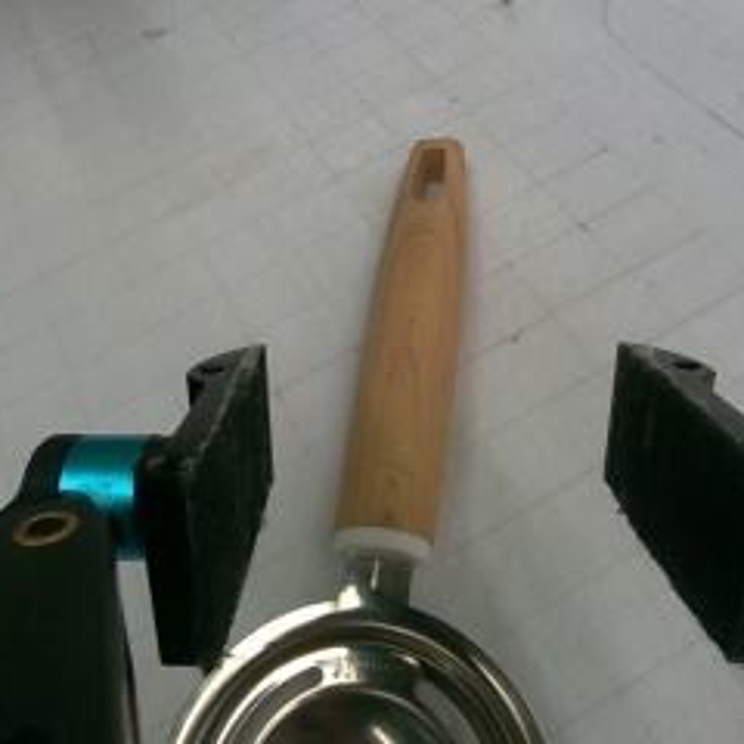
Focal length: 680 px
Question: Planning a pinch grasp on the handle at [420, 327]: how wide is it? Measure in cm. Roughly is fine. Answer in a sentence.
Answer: The physical width of the handle at [420, 327] comes out to 2 centimetres.

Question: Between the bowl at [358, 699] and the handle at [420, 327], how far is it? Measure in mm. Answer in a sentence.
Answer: Taking depth into account, the handle at [420, 327] and the bowl at [358, 699] are 80 millimetres apart.

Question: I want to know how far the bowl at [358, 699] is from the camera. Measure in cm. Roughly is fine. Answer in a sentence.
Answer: The camera is separated from the bowl at [358, 699] by 11 centimetres.

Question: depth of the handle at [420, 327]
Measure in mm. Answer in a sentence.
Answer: Relative to the camera, the handle at [420, 327] sits at a depth of 156 millimetres.

